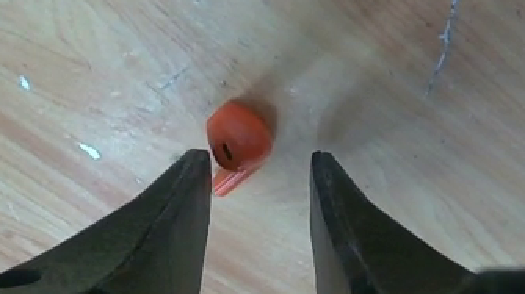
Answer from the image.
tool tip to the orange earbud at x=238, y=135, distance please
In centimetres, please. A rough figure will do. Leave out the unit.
1
